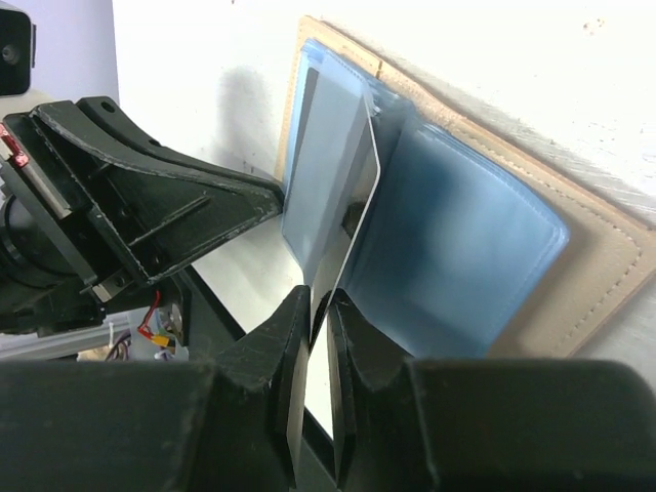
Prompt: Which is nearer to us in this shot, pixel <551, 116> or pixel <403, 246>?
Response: pixel <551, 116>

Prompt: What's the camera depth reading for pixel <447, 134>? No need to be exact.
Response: 12 cm

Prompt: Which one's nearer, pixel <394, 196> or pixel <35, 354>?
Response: pixel <394, 196>

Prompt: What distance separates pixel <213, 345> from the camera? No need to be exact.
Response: 36 cm

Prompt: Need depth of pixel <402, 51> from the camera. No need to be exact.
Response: 14 cm

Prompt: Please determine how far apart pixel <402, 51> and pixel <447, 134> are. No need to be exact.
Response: 4 cm

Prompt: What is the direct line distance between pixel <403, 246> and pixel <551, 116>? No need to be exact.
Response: 6 cm

